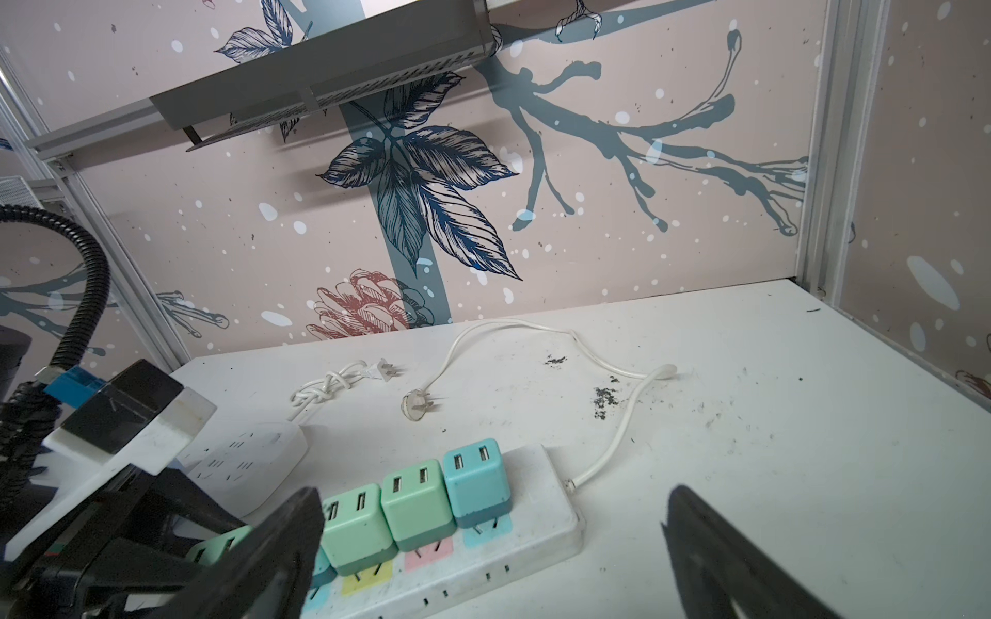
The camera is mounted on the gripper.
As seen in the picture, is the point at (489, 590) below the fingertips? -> yep
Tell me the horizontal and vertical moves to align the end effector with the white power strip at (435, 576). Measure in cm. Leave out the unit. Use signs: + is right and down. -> [-3.6, 15.8]
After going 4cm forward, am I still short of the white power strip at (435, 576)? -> yep
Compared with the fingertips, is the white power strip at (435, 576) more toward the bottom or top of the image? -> bottom
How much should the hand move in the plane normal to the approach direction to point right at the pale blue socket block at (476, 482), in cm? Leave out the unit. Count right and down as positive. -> [-0.9, 11.7]
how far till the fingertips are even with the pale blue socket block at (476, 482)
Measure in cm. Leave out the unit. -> 9.6
